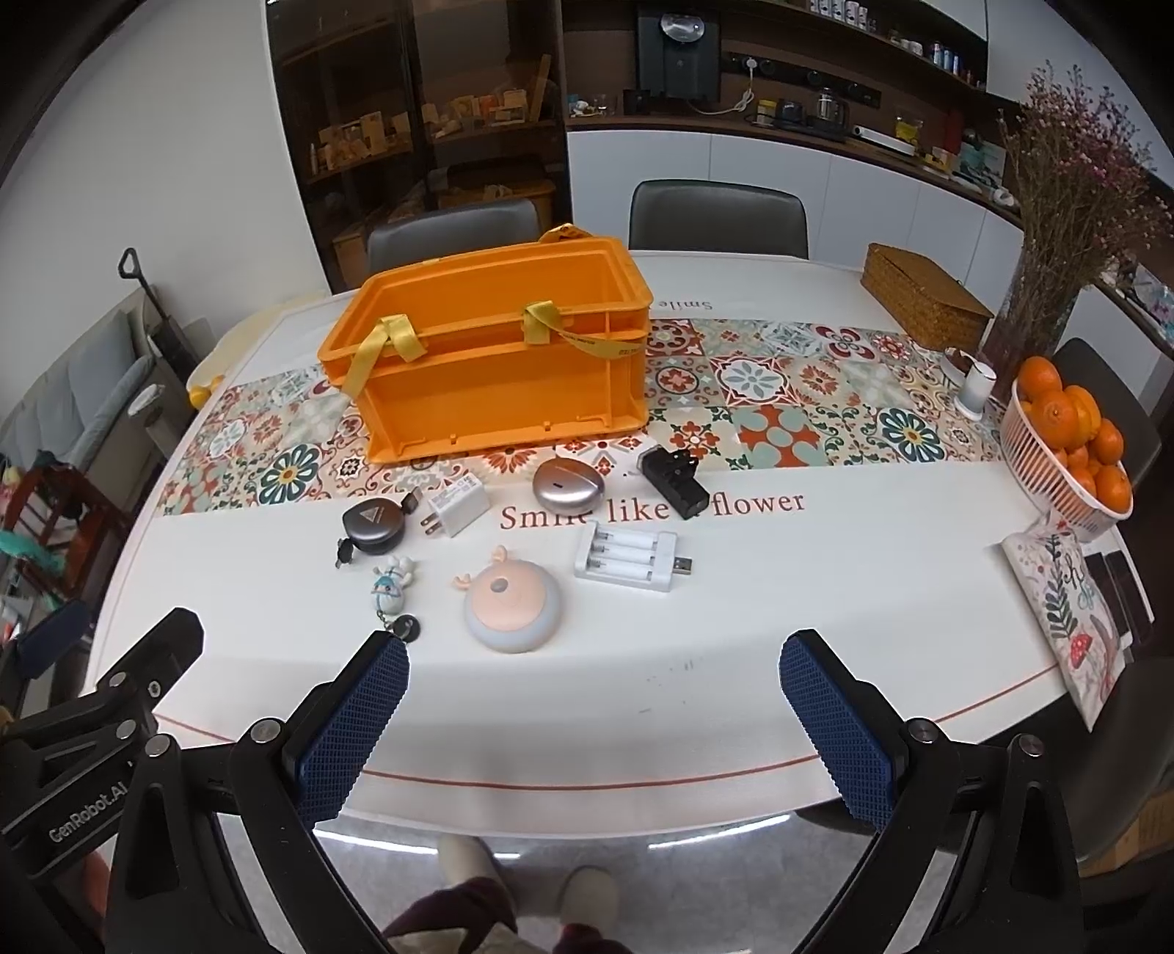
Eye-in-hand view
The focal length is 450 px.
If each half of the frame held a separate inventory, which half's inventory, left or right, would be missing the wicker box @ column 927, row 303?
left
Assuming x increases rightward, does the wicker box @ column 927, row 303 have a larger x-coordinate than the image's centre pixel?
yes
